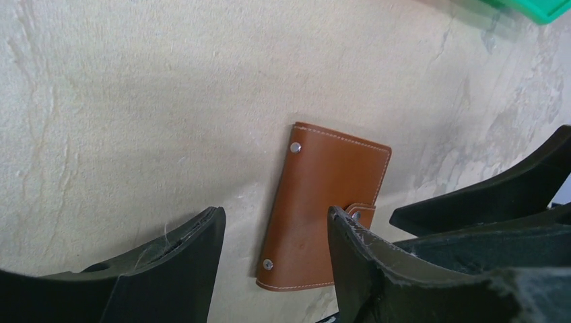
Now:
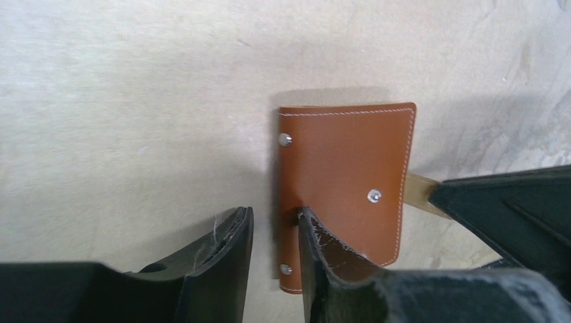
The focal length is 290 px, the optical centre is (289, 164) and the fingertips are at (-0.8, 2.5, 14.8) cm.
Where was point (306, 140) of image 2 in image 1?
[311, 152]
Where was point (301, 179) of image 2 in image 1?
[306, 184]
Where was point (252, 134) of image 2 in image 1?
[266, 147]
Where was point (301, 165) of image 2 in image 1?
[306, 173]
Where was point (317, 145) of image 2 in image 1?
[319, 159]
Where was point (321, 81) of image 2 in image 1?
[319, 104]
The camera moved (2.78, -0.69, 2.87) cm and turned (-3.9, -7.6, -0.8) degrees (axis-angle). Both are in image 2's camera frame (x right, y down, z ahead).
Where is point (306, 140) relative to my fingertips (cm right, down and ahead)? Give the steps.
In image 1: (311, 152)
Lens distortion: small
Without the rotation = (311, 152) rotated by (3.9, 7.6, 0.8) degrees = (351, 132)
Parallax in x = 351 - 306 = 45 px
Pixels from centre = 351 - 289 = 62 px
Depth = (focal length × move right - pixels from centre × move ahead) / parallax = (290 × 2.78 - 62 × 2.87) / 45 = (806.2 - 177.94) / 45 = 628.26 / 45 = 14.0 cm
Right of the camera = (x - centre x) × depth / focal length = (306 - 289) × 14.0 / 290 = 0.8 cm
Down from the camera = (y - centre y) × depth / focal length = (140 - 164) × 14.0 / 290 = -1.2 cm
Offset = (right, down, depth) - fingertips = (0.8, -1.2, 14.0) - (-0.8, 2.5, 14.8) = (1.6, -3.7, -0.8) cm
Would the fingertips close on that exact spot? no
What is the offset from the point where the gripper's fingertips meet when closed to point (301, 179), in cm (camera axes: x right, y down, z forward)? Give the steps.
In image 1: (306, 184)
Lens distortion: small
Without the rotation = (306, 184) rotated by (3.9, 7.6, 0.8) degrees = (345, 165)
Parallax in x = 345 - 301 = 44 px
Pixels from centre = 345 - 289 = 56 px
Depth = (focal length × move right - pixels from centre × move ahead) / parallax = (290 × 2.78 - 56 × 2.87) / 44 = (806.2 - 160.72) / 44 = 645.48 / 44 = 14.7 cm
Right of the camera = (x - centre x) × depth / focal length = (301 - 289) × 14.7 / 290 = 0.6 cm
Down from the camera = (y - centre y) × depth / focal length = (179 - 164) × 14.7 / 290 = 0.8 cm
Offset = (right, down, depth) - fingertips = (0.6, 0.8, 14.7) - (-0.8, 2.5, 14.8) = (1.4, -1.7, -0.1) cm
Would the fingertips close on that exact spot? maybe
